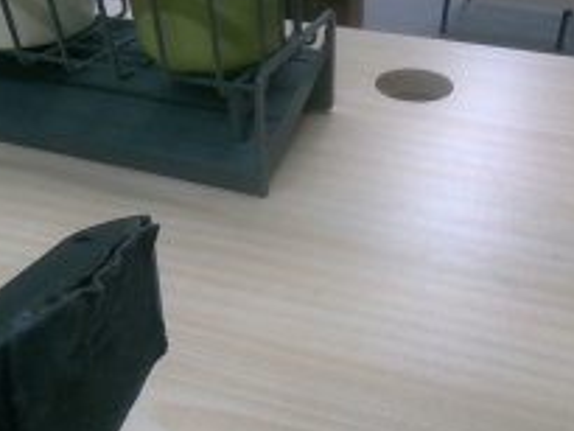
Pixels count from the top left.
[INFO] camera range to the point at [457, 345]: 8 in
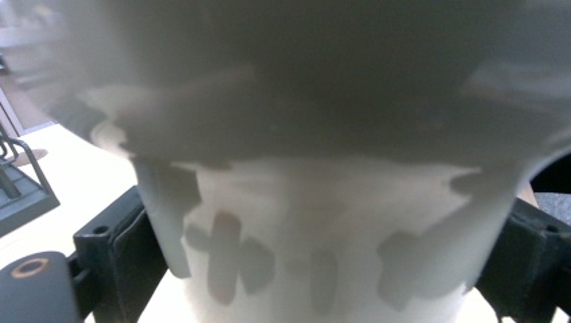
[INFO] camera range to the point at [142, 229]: 3 in
